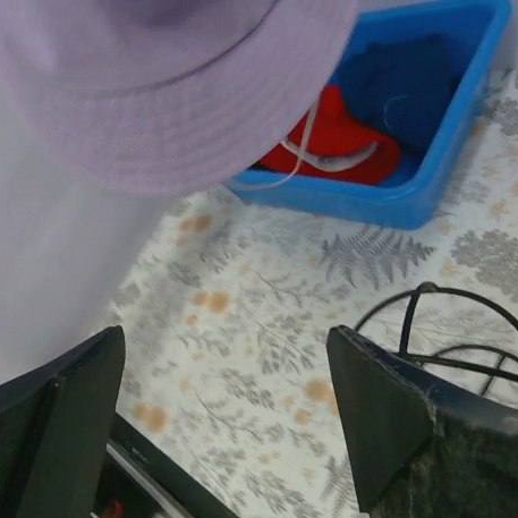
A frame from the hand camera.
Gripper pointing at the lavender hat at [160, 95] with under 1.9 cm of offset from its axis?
no
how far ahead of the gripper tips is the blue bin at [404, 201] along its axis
about 30.6 cm
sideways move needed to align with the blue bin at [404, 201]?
right: 19.8 cm
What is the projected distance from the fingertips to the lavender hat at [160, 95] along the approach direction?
about 11.3 cm
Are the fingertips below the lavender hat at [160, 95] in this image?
yes
